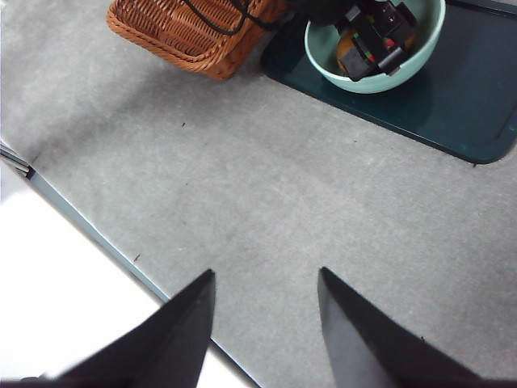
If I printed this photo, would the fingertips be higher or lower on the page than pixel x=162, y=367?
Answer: In the photo, the fingertips appear higher than pixel x=162, y=367.
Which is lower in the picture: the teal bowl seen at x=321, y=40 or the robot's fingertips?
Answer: In the picture, the robot's fingertips appear lower than the teal bowl seen at x=321, y=40.
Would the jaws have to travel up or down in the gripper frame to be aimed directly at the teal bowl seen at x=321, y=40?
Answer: Go up.
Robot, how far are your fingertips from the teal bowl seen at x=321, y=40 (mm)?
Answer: 299 mm from the fingertips.
